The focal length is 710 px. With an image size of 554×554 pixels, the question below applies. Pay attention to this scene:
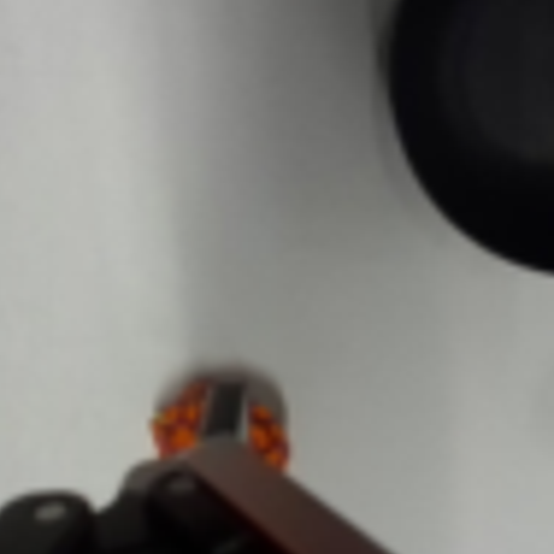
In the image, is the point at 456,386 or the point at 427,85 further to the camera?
the point at 456,386

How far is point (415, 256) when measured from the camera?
0.369 meters

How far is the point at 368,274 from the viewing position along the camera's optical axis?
372mm

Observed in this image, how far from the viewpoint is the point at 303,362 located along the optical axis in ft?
1.264

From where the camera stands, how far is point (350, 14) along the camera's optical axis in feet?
1.112

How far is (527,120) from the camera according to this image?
1.125 ft

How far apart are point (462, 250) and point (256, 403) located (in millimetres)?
136

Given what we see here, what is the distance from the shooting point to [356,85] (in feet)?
1.138

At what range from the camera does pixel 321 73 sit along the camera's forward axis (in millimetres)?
346

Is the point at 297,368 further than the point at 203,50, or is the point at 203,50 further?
the point at 297,368

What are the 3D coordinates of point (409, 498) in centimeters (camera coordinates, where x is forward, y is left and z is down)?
(40.6, -7.7, 12.8)

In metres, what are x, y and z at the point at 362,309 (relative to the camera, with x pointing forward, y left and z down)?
(0.377, -0.045, 0.017)

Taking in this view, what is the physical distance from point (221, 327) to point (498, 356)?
0.151m

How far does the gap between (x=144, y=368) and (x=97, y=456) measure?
6.1 cm

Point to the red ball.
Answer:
[221, 421]

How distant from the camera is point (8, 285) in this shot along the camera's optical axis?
1.235ft

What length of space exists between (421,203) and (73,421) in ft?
0.731
